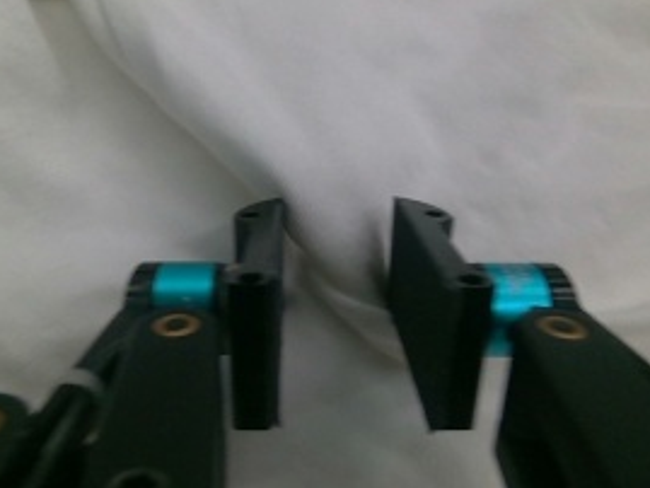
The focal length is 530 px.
In terms of distance to the camera, between the point at [3, 10] and the point at [349, 419] the larger belongs to the point at [3, 10].
The vector from the point at [189, 150] to the point at [349, 419] has a length of 6.4 cm.
Measured from the camera, the point at [189, 150] is 11.2 cm away.
Measured from the camera, the farther of the point at [27, 230] and the point at [167, 37] is the point at [167, 37].
The vector from the point at [3, 10] to the point at [506, 204] has a length of 12.5 cm.
The point at [506, 204] appears at a camera distance of 12.6 cm.
The photo places the point at [353, 201] at a depth of 11.3 cm.
The Euclidean distance from the point at [167, 37] to the point at [353, 201] measures 5.8 cm.
